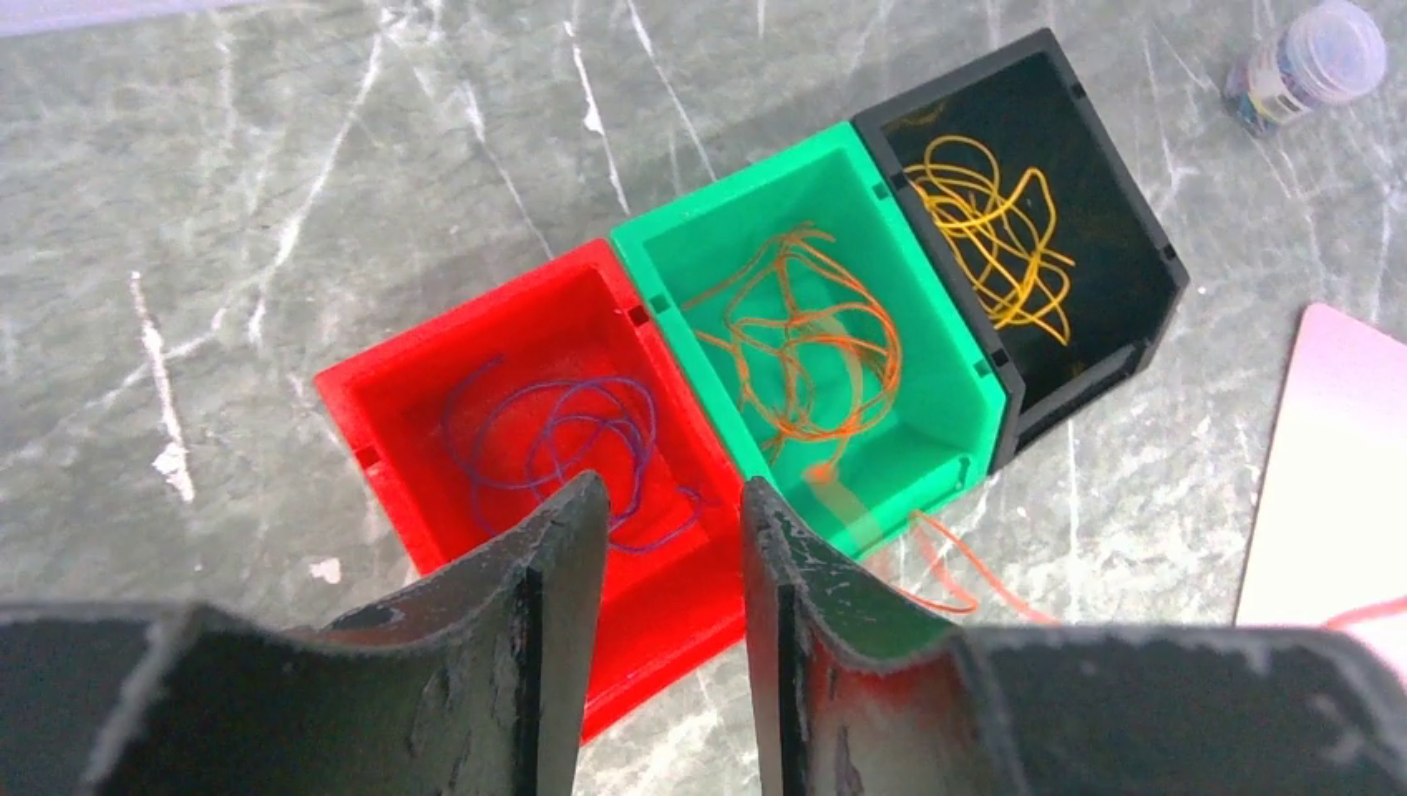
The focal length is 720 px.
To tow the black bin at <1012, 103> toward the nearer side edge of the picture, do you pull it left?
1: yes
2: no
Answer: 2
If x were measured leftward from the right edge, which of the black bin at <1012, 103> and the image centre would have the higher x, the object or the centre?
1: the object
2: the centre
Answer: 2
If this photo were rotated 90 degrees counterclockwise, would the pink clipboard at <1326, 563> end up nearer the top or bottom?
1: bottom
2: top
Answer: 2
